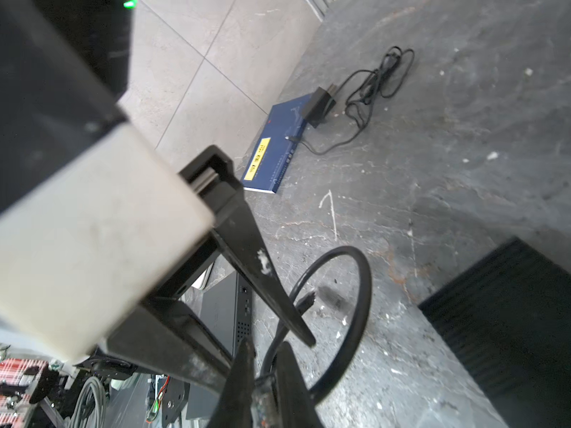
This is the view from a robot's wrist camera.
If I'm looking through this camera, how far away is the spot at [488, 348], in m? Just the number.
0.133

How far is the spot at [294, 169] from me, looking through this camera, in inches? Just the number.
15.6

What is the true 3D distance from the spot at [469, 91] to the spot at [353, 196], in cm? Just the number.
13.3

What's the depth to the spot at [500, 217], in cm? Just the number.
17.5

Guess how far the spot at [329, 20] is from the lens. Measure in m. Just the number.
0.548

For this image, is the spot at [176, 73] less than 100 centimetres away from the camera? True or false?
True.

